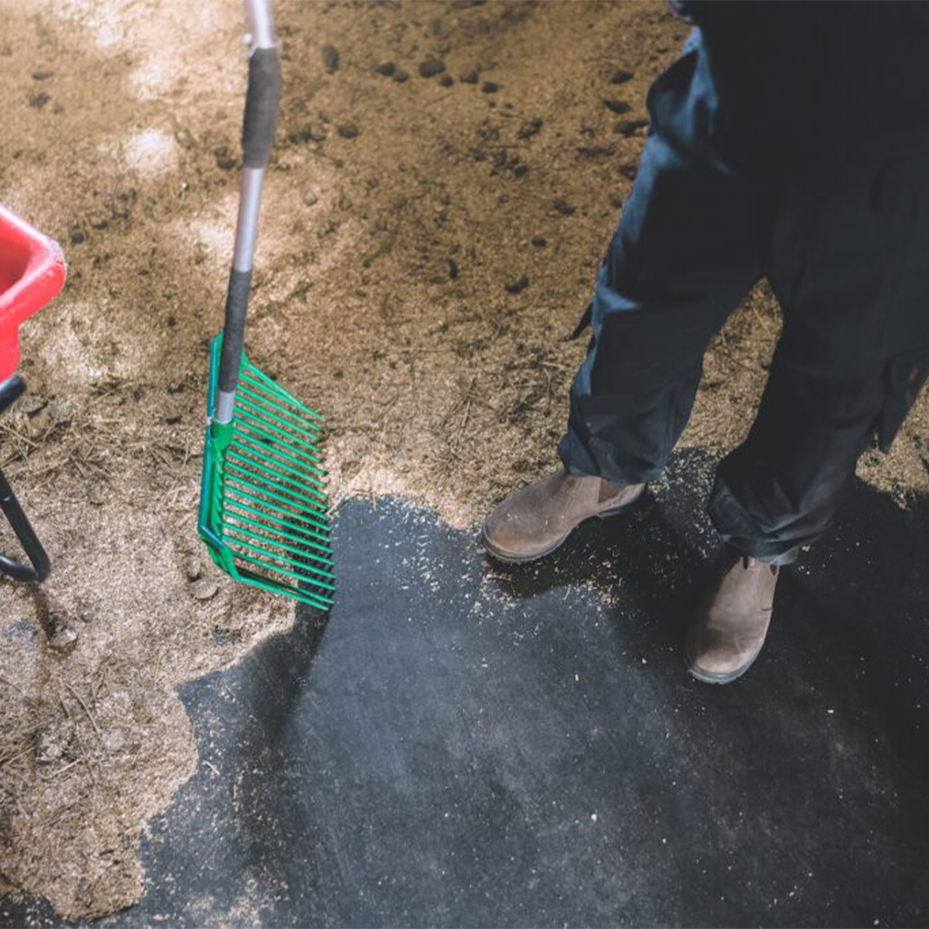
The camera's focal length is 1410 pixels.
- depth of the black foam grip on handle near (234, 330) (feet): 5.6
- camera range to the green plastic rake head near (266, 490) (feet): 7.2
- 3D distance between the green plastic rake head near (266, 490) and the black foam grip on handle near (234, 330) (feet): 1.7
